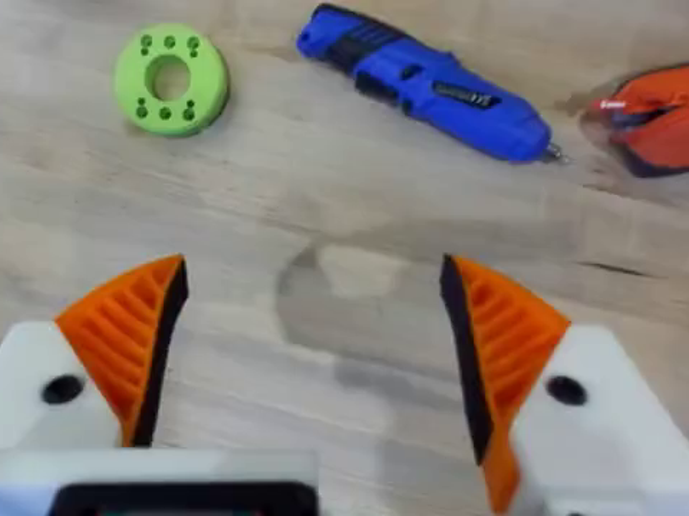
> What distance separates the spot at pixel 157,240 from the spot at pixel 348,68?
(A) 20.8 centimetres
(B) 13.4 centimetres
(A) 20.8 centimetres
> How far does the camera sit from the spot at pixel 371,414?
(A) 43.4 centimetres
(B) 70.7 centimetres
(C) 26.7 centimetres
(A) 43.4 centimetres
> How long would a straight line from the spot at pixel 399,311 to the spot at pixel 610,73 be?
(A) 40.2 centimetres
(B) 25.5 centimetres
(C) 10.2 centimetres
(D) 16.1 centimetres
(B) 25.5 centimetres
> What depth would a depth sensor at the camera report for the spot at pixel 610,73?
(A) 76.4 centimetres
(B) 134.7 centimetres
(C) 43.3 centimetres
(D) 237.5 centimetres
(C) 43.3 centimetres
